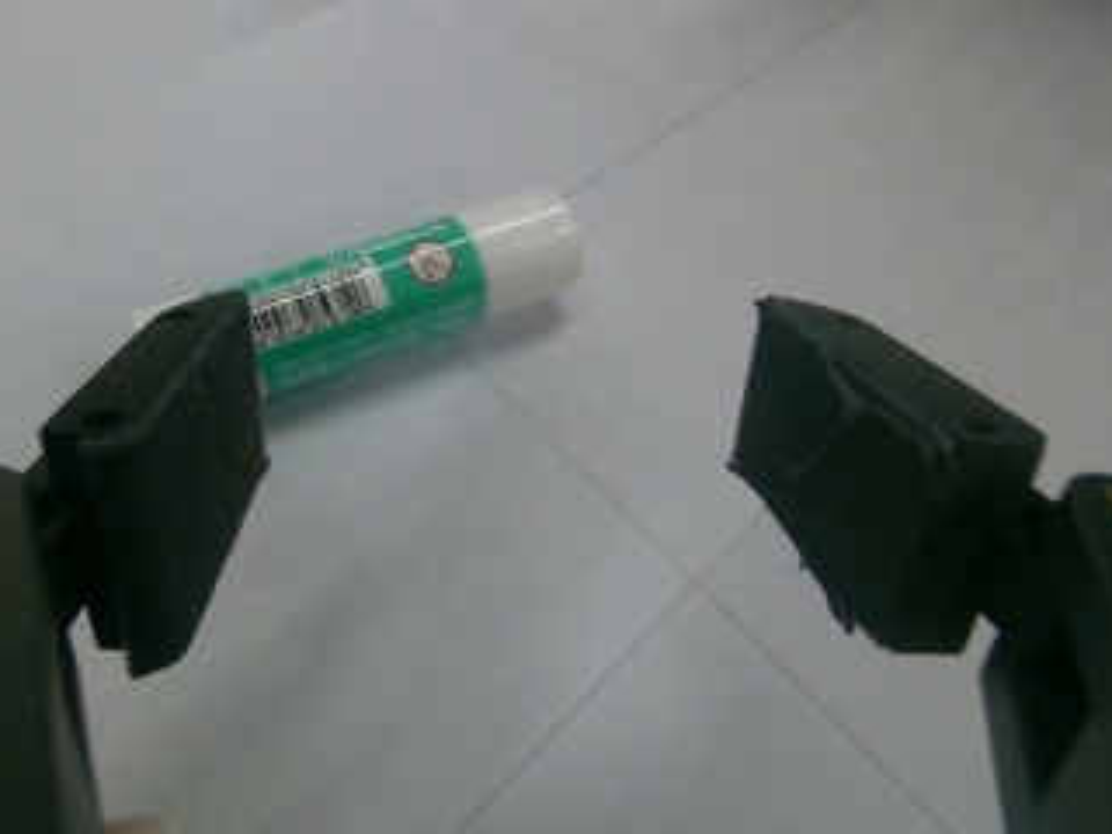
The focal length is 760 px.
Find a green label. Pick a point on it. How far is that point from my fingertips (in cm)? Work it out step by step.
Where the fingertips would meet: at (485, 384), depth ~ 10.8 cm
Green label: at (363, 304), depth ~ 15.4 cm
Forward = object depth - fingertip depth = 15.4 - 10.8 = 4.6 cm
Right of the fingertips ~ -2.3 cm
Down from the fingertips ~ -1.8 cm
Total distance = sqrt(forward**2 + right**2 + down**2) = sqrt(4.6**2 + (-2.3)**2 + (-1.8)**2) = 5.4 cm
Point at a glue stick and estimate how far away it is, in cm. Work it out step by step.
Location: (408, 286)
Edges: (389, 238), (423, 341)
Span in pixels = sqrt((423 - 389)**2 + (341 - 238)**2) = 108 px
Physical span ~ 2.3 cm
Distance from the camera = focal length * physical span / span in pixels = 760 * 2.3 / 108 = 16.2 cm
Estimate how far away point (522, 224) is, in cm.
16.7
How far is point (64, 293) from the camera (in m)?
0.173
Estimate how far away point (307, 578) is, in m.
0.147
